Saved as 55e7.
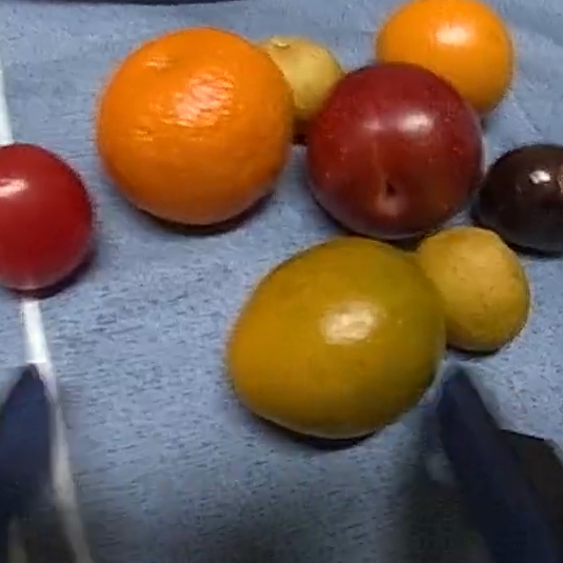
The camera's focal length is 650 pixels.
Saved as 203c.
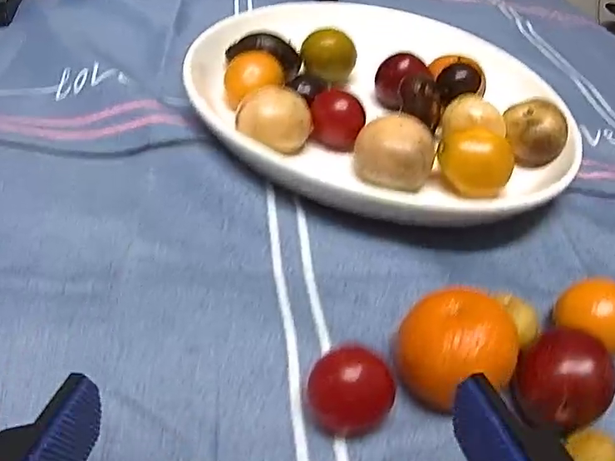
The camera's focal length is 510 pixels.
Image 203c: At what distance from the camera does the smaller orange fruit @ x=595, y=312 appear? 7 in
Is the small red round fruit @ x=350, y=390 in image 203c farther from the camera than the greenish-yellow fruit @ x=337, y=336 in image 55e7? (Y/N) Y
